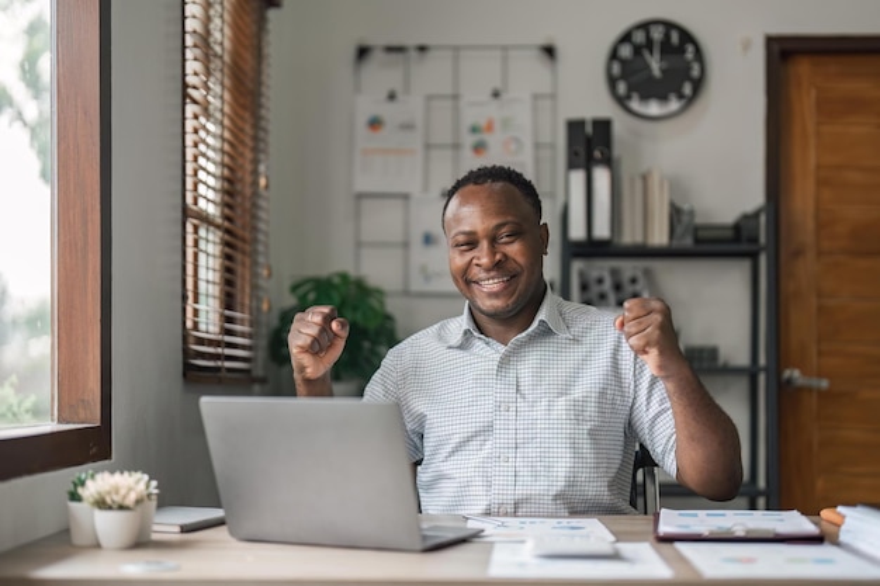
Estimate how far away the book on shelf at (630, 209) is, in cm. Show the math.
Endpoints: (634, 173), (631, 243)
True size ≈ 22.4 cm
Size in pixels = √((634 - 631)² + (243 - 173)²) = 70 px
Focal length ≈ 1240 px
Depth = focal length · true size / size in pixels = 1240 · 22.4 / 70 = 396.8 cm
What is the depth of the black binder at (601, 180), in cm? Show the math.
Endpoints: (601, 118), (601, 241)
True size ≈ 38.4 cm
Size in pixels = 241 - 118 = 123 px
Depth = focal length · true size / size in pixels = 1240 · 38.4 / 123 = 387.1 cm
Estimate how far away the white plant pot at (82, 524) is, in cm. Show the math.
Endpoints: (78, 501), (85, 547)
True size ≈ 6.1 cm
Size in pixels = √((85 - 78)² + (547 - 501)²) = 47 px
Depth = focal length · true size / size in pixels = 1240 · 6.1 / 47 = 160.9 cm
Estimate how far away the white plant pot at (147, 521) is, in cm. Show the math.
Endpoints: (150, 496), (145, 542)
True size ≈ 6.2 cm
Size in pixels = √((150 - 145)² + (542 - 496)²) = 46 px
Depth = focal length · true size / size in pixels = 1240 · 6.2 / 46 = 167.1 cm
